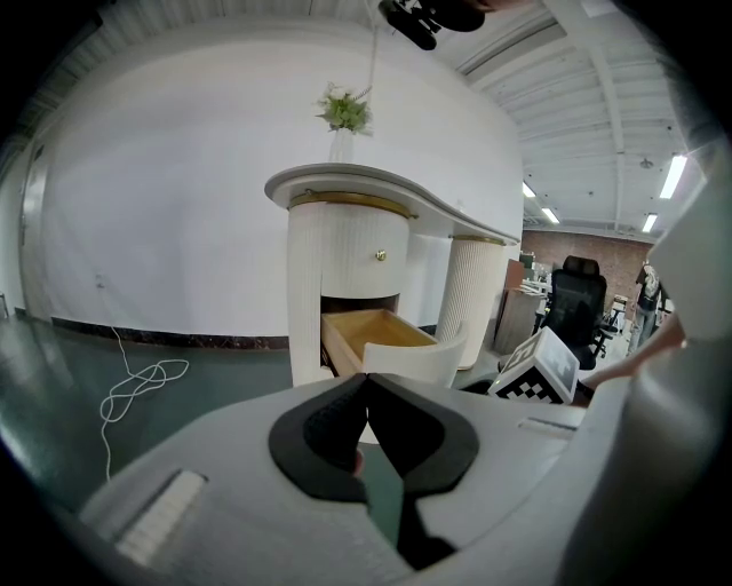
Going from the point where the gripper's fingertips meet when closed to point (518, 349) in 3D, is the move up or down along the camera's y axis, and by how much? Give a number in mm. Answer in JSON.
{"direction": "down", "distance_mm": 21}

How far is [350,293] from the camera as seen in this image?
1.386 feet

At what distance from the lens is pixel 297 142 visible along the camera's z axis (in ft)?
2.261

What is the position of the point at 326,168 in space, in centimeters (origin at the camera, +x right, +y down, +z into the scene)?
(-7.7, -23.6, 28.2)

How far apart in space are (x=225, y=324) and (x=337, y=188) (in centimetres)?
91.9

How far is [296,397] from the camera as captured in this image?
0.251ft

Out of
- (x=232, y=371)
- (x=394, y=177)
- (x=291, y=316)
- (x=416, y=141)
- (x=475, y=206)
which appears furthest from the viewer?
(x=475, y=206)

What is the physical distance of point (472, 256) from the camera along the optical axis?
0.768 metres

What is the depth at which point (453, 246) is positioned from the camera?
2.844 feet

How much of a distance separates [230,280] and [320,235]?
687 millimetres

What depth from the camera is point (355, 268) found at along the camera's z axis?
1.341 ft

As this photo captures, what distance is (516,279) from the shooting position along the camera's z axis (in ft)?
5.425

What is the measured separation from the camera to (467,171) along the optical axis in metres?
1.083

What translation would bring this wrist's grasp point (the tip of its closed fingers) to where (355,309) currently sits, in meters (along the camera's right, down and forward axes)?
(-0.040, -0.009, 0.353)

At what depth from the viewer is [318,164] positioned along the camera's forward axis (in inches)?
10.74

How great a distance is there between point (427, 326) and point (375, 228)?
105.7cm

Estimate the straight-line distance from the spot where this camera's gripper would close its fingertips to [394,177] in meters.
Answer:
0.346

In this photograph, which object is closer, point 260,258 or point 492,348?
point 260,258

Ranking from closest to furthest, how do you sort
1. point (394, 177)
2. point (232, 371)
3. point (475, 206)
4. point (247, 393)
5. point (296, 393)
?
1. point (296, 393)
2. point (394, 177)
3. point (247, 393)
4. point (232, 371)
5. point (475, 206)

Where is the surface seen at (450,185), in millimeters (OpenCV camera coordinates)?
(599, -774, 1058)

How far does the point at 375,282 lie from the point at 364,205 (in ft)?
0.615

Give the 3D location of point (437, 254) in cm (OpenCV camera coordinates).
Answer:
(49.2, -26.9, 114.1)

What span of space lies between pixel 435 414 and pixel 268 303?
956 mm

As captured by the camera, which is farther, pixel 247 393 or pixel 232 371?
pixel 232 371

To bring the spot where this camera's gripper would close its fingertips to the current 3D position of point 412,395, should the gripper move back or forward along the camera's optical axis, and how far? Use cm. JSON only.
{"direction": "back", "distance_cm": 3.1}

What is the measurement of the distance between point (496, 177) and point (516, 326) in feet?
4.810

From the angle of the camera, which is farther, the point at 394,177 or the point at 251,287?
the point at 251,287
